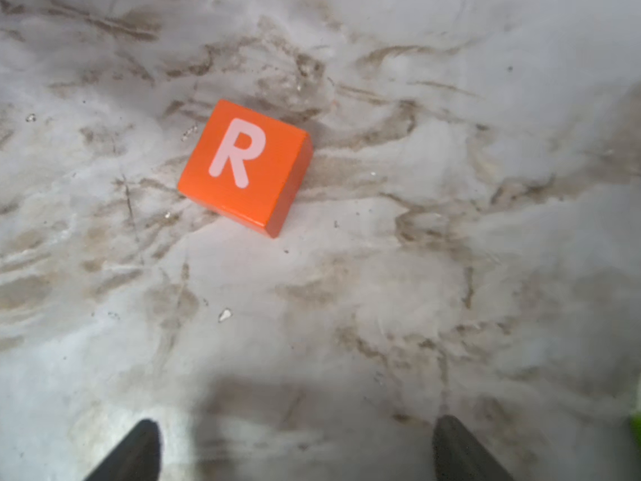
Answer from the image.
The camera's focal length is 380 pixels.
> hmm, the orange block located at 244,172... left of my hand or right?
A. right B. left
B
> Determine, in the wrist camera frame, whether the TCP must shift up or down to point straight at the orange block located at 244,172.
A. down B. up
B
> If the hand keeps moving straight where it points, how far until the fingertips are level with the orange block located at 244,172?
A. 17 cm B. 8 cm C. 4 cm
C
